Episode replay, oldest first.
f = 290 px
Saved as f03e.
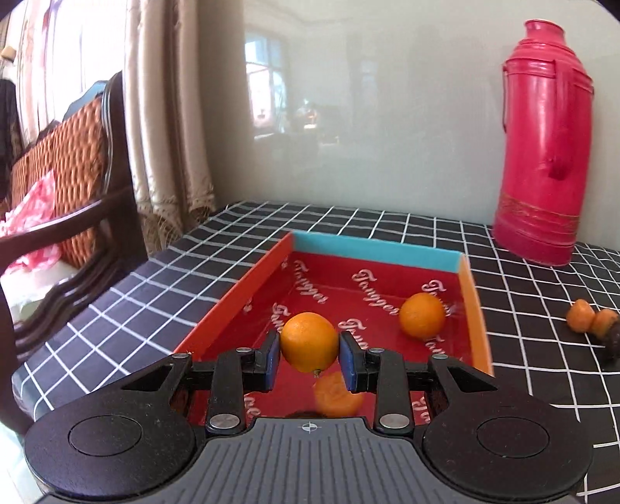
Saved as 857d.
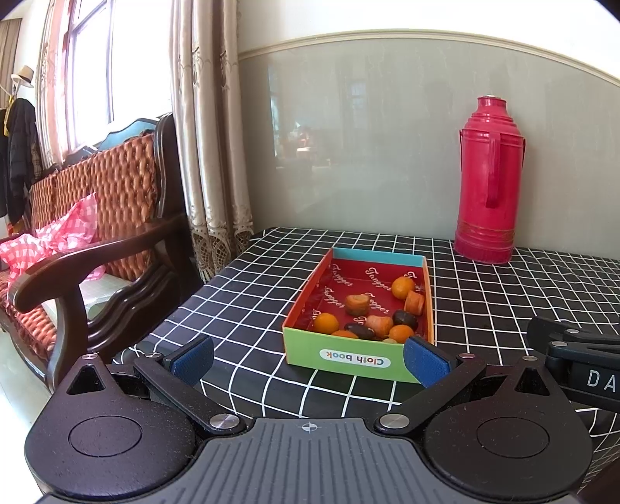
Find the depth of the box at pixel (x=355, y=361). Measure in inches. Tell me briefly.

The camera is 11.9 inches from the box at pixel (x=355, y=361).

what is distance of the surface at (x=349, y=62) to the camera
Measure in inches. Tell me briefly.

The surface at (x=349, y=62) sits about 23.5 inches away.

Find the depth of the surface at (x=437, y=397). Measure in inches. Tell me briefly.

2.7 inches, roughly.

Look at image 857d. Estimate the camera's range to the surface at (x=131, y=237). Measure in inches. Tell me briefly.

About 24.8 inches from the camera.

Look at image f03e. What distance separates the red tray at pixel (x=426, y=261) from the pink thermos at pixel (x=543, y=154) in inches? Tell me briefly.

Close to 9.3 inches.

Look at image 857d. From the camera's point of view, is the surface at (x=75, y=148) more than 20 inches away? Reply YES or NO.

YES

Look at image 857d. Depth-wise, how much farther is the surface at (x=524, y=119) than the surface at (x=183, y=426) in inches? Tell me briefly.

Close to 17.3 inches.

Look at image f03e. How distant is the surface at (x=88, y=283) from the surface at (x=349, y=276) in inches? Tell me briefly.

It comes to 24.2 inches.

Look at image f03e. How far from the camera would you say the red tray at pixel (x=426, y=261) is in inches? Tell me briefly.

Maybe 9.5 inches.

